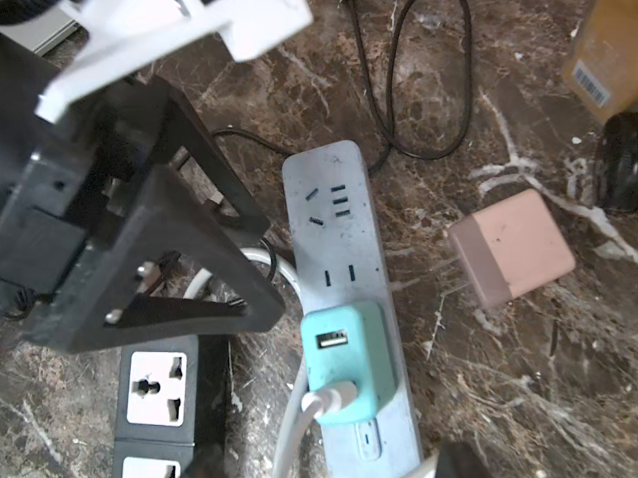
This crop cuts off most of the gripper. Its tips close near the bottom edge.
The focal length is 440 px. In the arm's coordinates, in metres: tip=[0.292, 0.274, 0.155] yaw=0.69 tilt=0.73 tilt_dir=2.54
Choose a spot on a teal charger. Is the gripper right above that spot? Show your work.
Teal charger: at (345, 363)
Spot straight below the gripper: (379, 412)
Offset right in the picture ≈ -0.012 m
Offset up in the picture ≈ 0.015 m
Picture right, in the arm's axes = (cos(yaw), sin(yaw)) = (cos(0.69), sin(0.69)) = (0.771, 0.637)
Picture up, in the arm's axes = (-sin(yaw), cos(yaw)) = (-0.637, 0.771)
Move = offset right × picture right + offset up × picture up = -0.012 × (0.771, 0.637) + 0.015 × (-0.637, 0.771) = (-0.019, 0.004) m
Target = tip + move = (0.292, 0.274) + (-0.019, 0.004) = (0.273, 0.278) m
Distance to move = √((-0.019)² + 0.004²) = 0.019 m
Lined up (within 0.02 m)? 0.019 < 0.02, so yes
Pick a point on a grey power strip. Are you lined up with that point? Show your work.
Grey power strip: at (333, 208)
Spot straight below the gripper: (379, 412)
Offset right in the picture ≈ -0.028 m
Offset up in the picture ≈ 0.084 m
Picture right, in the arm's axes = (cos(yaw), sin(yaw)) = (cos(0.69), sin(0.69)) = (0.771, 0.637)
Picture up, in the arm's axes = (-sin(yaw), cos(yaw)) = (-0.637, 0.771)
Move = offset right × picture right + offset up × picture up = -0.028 × (0.771, 0.637) + 0.084 × (-0.637, 0.771) = (-0.075, 0.047) m
Target = tip + move = (0.292, 0.274) + (-0.075, 0.047) = (0.217, 0.321) m
Distance to move = √((-0.075)² + 0.047²) = 0.089 m
Lined up (within 0.02 m)? 0.089 ≥ 0.02, so no
